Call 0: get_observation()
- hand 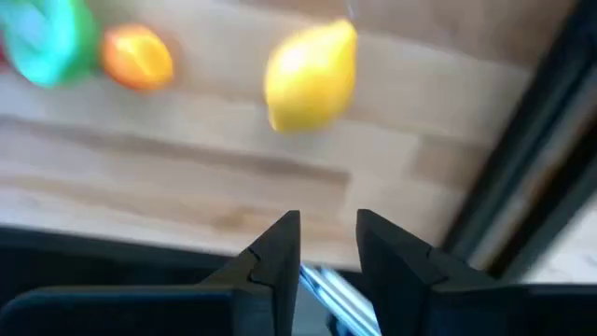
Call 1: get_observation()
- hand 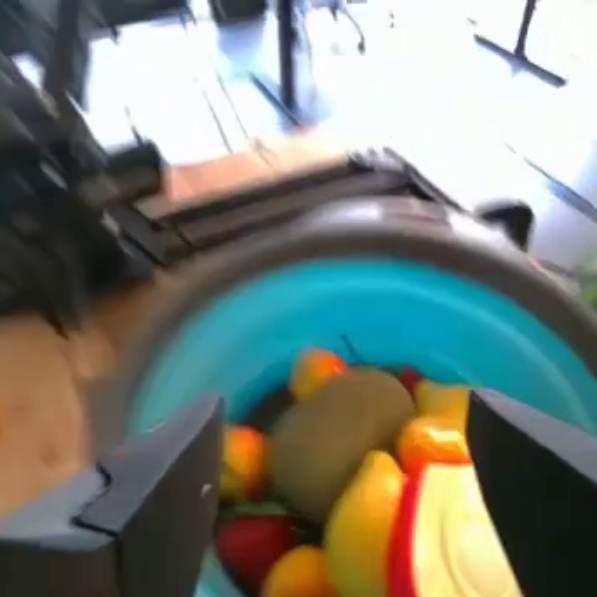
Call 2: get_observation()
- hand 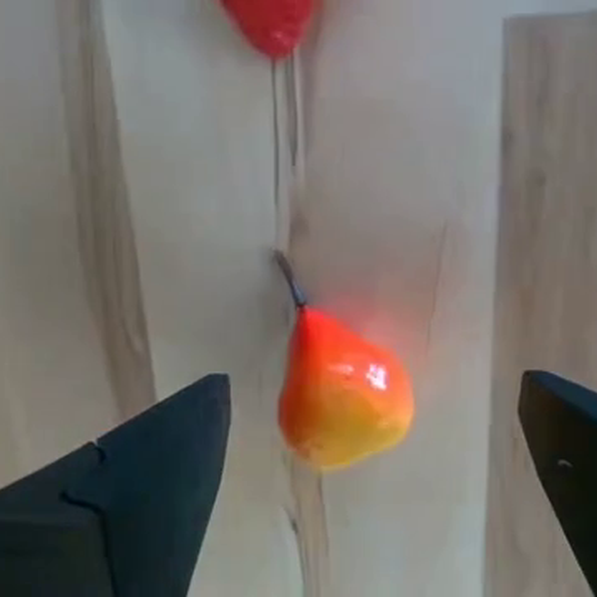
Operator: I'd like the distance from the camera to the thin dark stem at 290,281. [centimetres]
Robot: 12.9
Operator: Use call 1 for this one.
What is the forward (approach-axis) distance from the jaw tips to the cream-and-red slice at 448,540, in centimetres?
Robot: 4.3
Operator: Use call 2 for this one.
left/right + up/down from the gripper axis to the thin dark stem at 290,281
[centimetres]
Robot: left by 2.1; up by 1.4
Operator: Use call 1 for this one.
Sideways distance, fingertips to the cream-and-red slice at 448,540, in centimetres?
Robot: right by 3.5
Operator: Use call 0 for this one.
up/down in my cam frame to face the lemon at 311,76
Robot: up
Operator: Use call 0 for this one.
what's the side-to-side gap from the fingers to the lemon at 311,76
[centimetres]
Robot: left by 0.7
